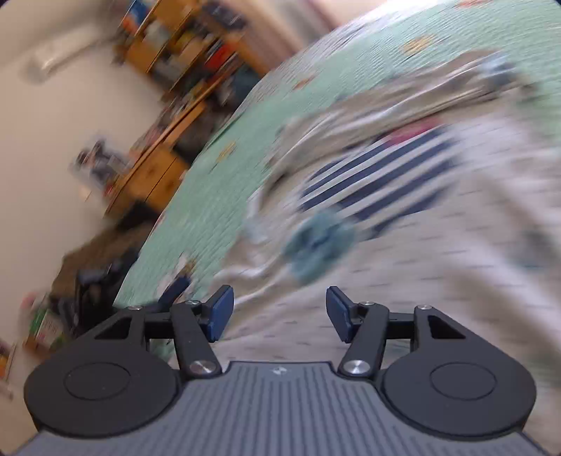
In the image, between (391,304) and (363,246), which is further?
(363,246)

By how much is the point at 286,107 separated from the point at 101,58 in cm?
252.5

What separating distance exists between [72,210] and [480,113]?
83.04 inches

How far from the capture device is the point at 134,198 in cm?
136.5

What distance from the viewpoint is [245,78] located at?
204.5 cm

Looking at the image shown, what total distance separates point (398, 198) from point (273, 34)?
2322mm

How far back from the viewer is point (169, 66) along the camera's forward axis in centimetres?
197.2

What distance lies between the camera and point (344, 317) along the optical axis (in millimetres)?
97

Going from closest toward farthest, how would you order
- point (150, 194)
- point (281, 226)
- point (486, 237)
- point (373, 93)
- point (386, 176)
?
point (486, 237), point (386, 176), point (281, 226), point (373, 93), point (150, 194)

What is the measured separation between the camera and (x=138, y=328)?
0.071 m

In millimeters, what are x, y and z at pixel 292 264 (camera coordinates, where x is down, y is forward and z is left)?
(39, 277, -12)

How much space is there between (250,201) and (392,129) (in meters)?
0.267

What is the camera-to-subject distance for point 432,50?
0.358m

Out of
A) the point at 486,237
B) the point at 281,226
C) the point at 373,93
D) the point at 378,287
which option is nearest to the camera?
the point at 486,237

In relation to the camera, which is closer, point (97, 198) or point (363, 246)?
point (363, 246)

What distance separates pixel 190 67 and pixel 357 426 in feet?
8.550

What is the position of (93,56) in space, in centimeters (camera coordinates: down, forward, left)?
(-173.8, 169.4, 190.0)

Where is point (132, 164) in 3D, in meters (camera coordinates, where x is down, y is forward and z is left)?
(-0.515, 1.845, 1.216)

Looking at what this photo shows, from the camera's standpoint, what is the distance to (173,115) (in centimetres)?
209.0

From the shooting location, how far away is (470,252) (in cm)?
15.0

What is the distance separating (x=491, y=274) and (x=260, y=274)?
0.783 feet

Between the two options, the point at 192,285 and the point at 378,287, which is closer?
the point at 378,287

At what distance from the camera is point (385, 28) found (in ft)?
2.120
